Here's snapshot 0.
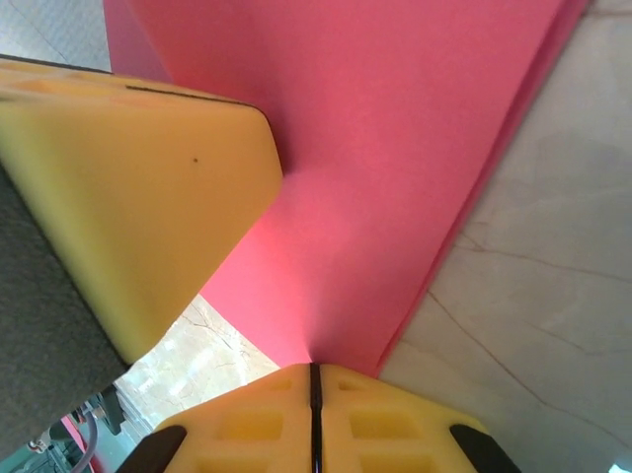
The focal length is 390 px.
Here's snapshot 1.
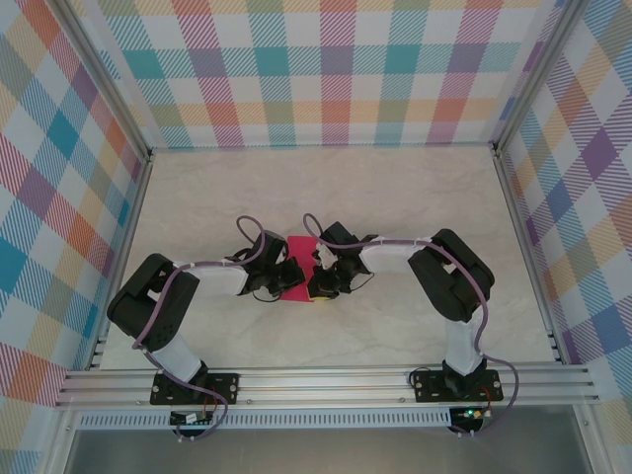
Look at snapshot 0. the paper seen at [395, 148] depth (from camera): 5.7 cm
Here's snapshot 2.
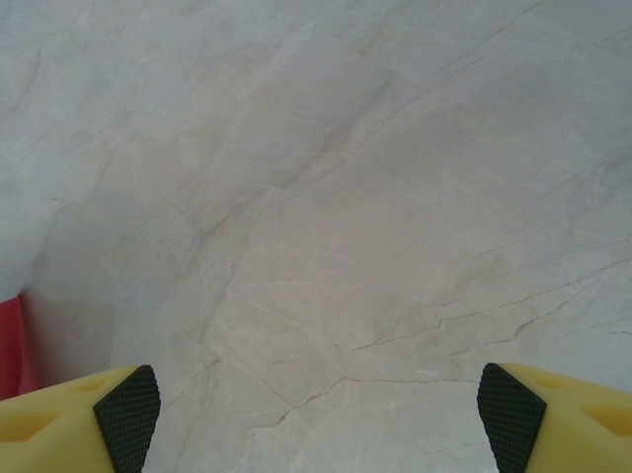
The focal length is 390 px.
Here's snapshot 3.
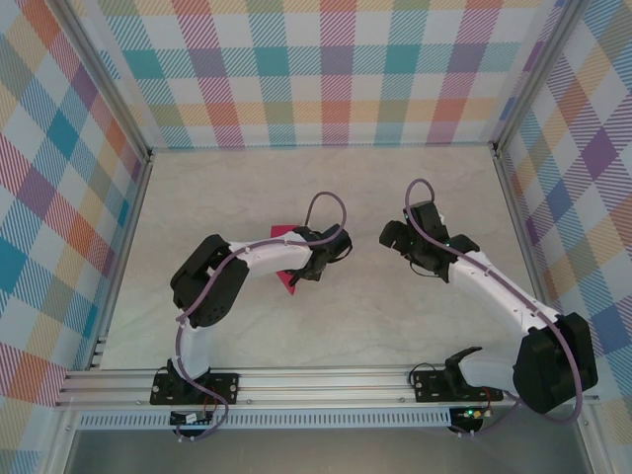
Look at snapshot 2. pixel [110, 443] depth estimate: 7.4 cm
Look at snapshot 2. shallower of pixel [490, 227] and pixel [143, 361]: pixel [490, 227]
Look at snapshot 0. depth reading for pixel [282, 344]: 10.0 cm
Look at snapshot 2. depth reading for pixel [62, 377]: 29.7 cm
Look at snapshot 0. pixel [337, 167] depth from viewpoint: 6.5 cm
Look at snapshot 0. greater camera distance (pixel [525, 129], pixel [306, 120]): pixel [306, 120]
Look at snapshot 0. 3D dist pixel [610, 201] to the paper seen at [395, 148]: 2.7 cm
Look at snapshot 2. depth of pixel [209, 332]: 24.9 cm
